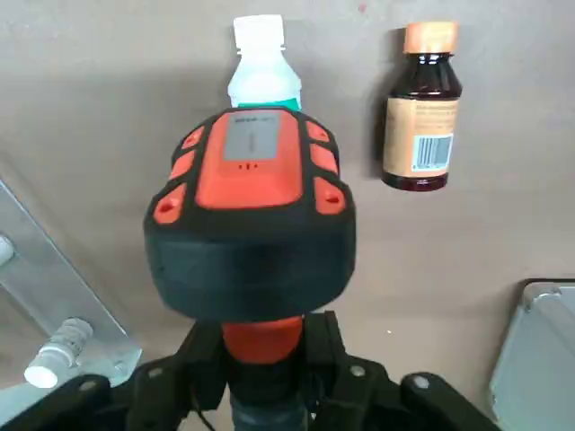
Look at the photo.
Which one is more distant from the lens: the tabletop near (395, 243) or the barcode scanner near (252, 216)?
the tabletop
Which is at less depth: pixel (348, 373) or pixel (340, 140)?
pixel (348, 373)
So how far away from us is pixel (41, 39) in this picture?
approximately 0.227 meters
Let me know whether pixel (116, 148) is farther from the camera than 0.14 meters. Return a boolean.
true
